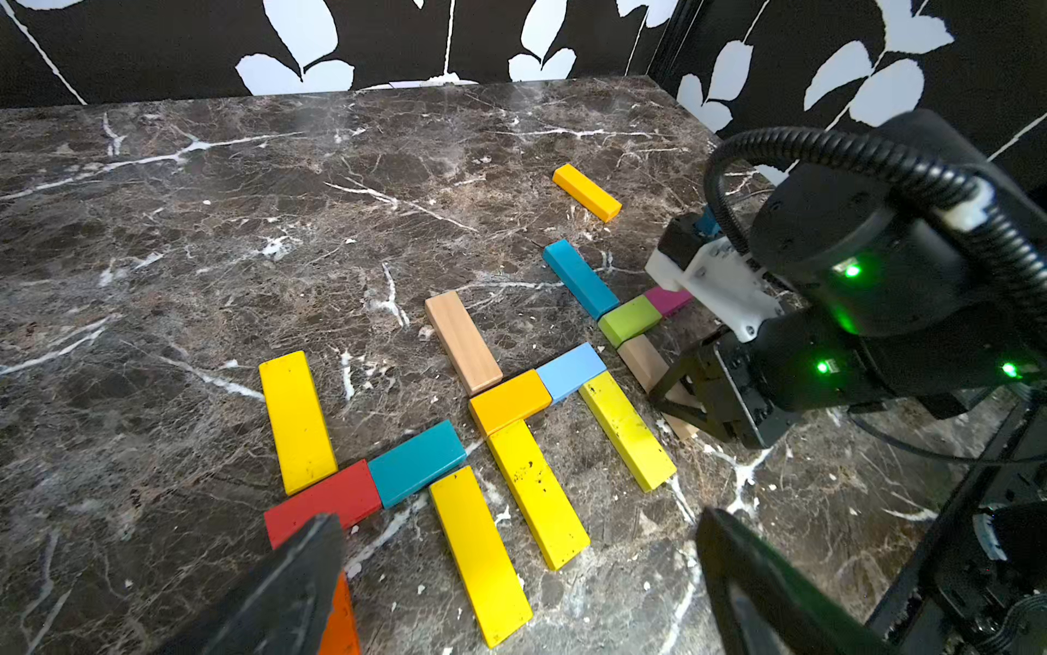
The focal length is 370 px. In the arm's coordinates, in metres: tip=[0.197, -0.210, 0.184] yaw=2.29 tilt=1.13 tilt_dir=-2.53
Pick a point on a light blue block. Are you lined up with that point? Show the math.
Light blue block: at (569, 371)
Spot straight below the gripper: (458, 576)
Error right in the picture ~ 0.082 m
Error up in the picture ~ 0.136 m
Picture right, in the arm's axes = (cos(yaw), sin(yaw)) = (cos(2.29), sin(2.29)) = (-0.659, 0.752)
Picture up, in the arm's axes = (-sin(yaw), cos(yaw)) = (-0.752, -0.659)
Move = error right * picture right + error up * picture up = 0.082 * (-0.659, 0.752) + 0.136 * (-0.752, -0.659) = (-0.156, -0.028) m
Goal = tip + move = (0.197, -0.210) + (-0.156, -0.028) = (0.041, -0.238) m
Distance to move = sqrt((-0.156)**2 + (-0.028)**2) = 0.158 m
Lined up (within 0.02 m)? 0.158 >= 0.02, so no
